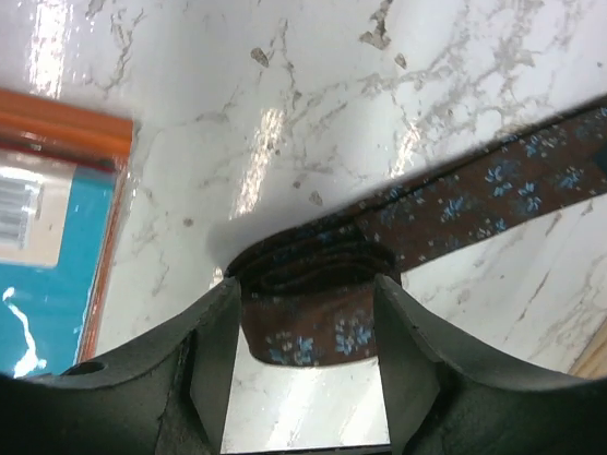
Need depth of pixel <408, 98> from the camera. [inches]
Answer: 9.7
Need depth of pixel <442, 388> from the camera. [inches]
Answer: 2.7
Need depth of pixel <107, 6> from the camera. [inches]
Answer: 7.1
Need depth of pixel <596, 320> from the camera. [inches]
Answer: 17.0
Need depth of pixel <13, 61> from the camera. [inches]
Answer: 7.0
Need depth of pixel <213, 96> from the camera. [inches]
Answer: 8.3
